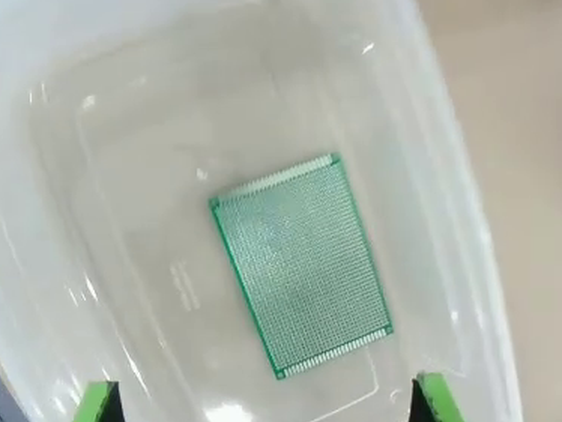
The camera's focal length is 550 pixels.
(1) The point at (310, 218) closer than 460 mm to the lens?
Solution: yep
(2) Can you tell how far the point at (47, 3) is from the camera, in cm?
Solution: From the lens, the point at (47, 3) is about 21.4 cm away.
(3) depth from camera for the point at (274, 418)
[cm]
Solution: The distance from the camera to the point at (274, 418) is 33.2 cm.
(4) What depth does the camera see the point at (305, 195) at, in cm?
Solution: The point at (305, 195) lies at roughly 31.4 cm from the camera.
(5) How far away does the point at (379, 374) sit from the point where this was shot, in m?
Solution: The range from the camera to the point at (379, 374) is 0.340 m.
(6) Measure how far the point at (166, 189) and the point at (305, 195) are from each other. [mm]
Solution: The real-world distance between the point at (166, 189) and the point at (305, 195) is approximately 80 mm.
